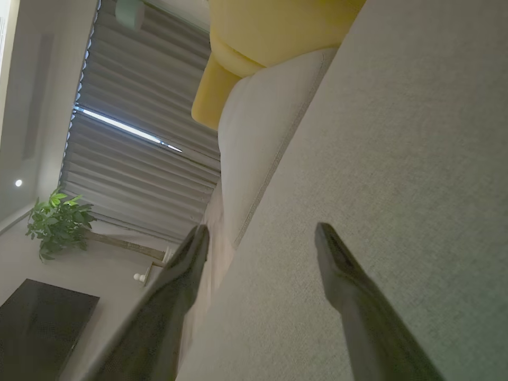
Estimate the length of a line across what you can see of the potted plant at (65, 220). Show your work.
True span ≈ 70.3 cm
Endpoints: (36, 238), (91, 206)
Span in pixels = √((91 − 36)² + (238 − 206)²) = 64 px
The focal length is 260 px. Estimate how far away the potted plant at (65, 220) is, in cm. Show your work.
Distance from the camera = focal length × true span / span in pixels = 260 × 70.3 / 64 = 285.6 cm
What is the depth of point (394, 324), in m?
0.062
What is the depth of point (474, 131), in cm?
14.2
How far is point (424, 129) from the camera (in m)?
0.172
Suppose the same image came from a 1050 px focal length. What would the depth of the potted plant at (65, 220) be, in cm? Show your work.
Distance from the camera = focal length × true span / span in pixels = 1050 × 70.3 / 64 = 1153.4 cm
